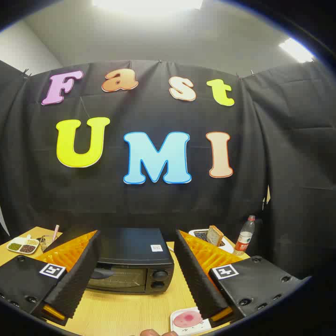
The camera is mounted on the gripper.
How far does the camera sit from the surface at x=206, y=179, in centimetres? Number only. 80.7
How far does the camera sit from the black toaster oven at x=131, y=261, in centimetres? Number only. 29.1
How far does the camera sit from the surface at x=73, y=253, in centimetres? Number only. 7.7
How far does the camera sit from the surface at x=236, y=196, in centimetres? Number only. 83.9
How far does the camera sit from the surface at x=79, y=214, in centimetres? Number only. 63.4
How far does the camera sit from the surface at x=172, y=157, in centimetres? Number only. 76.4
